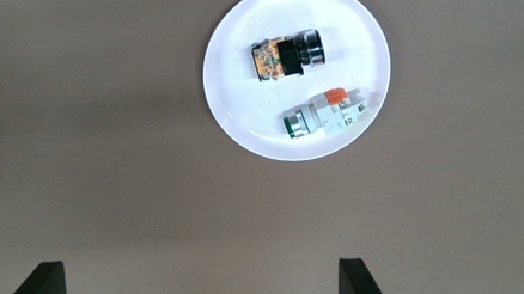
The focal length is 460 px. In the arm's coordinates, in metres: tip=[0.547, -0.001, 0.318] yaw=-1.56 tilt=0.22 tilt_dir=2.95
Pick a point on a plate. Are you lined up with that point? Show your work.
Plate: at (249, 106)
Where the gripper would land: (231, 56)
Gap right in the picture ≈ 0.018 m
Gap up in the picture ≈ -0.054 m
Picture right, in the arm's axes = (cos(yaw), sin(yaw)) = (cos(-1.56), sin(-1.56)) = (0.011, -1.000)
Picture up, in the arm's axes = (-sin(yaw), cos(yaw)) = (1.000, 0.011)
Move = gap right × picture right + gap up × picture up = 0.018 × (0.011, -1.000) + (-0.054) × (1.000, 0.011) = (-0.054, -0.019) m
New position = tip + move = (0.547, -0.001) + (-0.054, -0.019) = (0.493, -0.020) m
Length of the move = √((-0.054)² + (-0.019)²) = 0.057 m
Lined up (within 0.02 m)? 0.057 ≥ 0.02, so no
